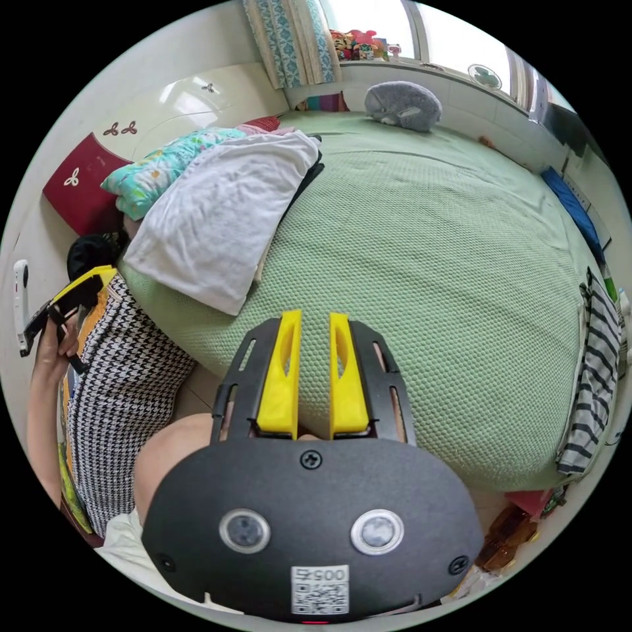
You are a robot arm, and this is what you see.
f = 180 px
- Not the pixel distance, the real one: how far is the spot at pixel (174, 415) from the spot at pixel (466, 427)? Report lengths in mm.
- 1056 mm.
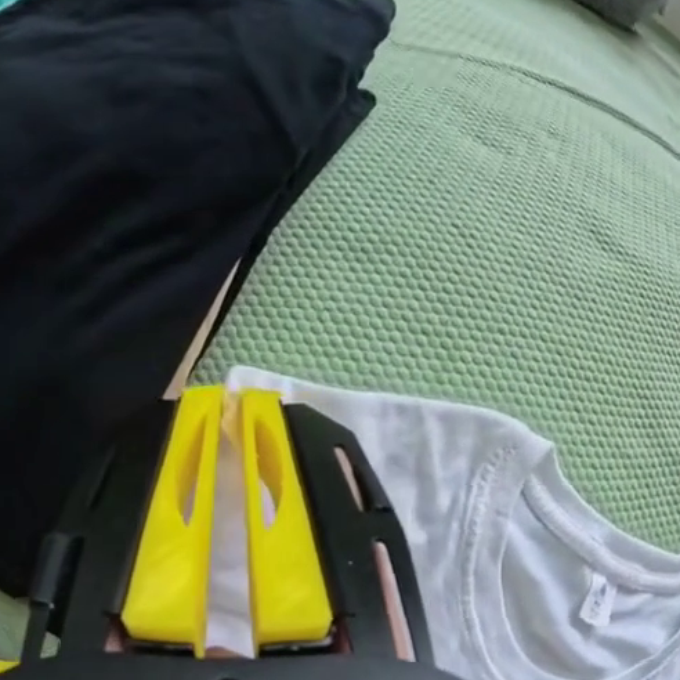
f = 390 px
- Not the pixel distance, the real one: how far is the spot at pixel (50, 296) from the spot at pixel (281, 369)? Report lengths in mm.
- 120 mm.
